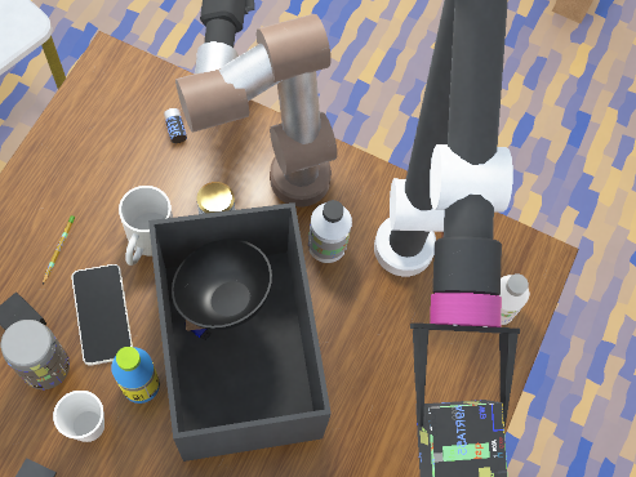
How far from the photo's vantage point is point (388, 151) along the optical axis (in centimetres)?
258.3

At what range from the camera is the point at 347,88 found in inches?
104.40

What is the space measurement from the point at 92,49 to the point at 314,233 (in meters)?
0.51

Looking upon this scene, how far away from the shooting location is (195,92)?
1245 mm

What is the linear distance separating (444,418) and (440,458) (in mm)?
41

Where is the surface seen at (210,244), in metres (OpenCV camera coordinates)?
(-0.151, 0.008, 1.336)

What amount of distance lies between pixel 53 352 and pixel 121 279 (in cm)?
18.8

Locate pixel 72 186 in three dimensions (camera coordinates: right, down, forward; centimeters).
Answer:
(-38.0, -8.1, 148.6)

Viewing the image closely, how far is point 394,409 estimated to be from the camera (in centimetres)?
137.8

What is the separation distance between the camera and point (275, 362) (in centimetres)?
139.2

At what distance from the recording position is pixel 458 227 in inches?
39.82

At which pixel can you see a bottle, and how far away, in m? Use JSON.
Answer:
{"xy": [136, 374], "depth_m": 1.254}

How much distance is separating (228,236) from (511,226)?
46.1cm

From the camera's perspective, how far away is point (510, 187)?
1.01 meters

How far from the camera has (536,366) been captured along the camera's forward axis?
2369 mm
